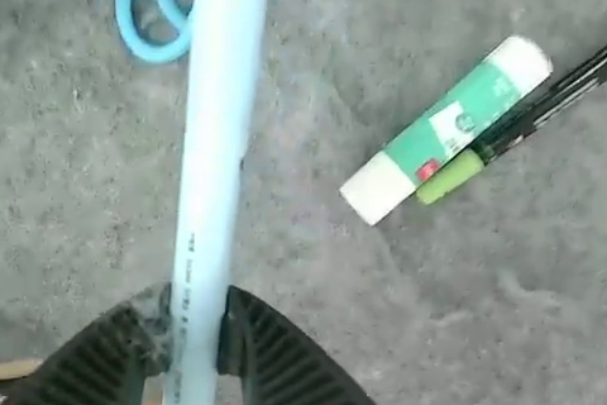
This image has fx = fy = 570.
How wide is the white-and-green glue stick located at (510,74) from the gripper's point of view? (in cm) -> 1.9 cm.
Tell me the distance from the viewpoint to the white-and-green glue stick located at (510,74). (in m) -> 0.201 m.
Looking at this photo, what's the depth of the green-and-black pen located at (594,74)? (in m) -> 0.214 m.
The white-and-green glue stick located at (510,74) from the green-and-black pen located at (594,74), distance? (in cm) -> 4.1 cm.
